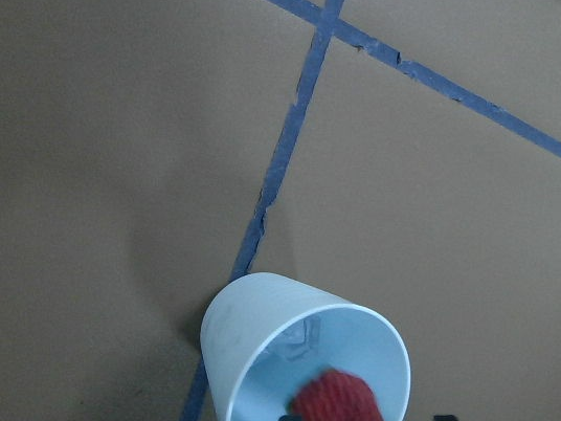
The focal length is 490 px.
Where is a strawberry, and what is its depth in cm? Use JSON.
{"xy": [338, 400], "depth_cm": 19.7}
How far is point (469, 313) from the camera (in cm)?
32.5
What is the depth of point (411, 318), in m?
0.30
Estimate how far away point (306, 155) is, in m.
0.26
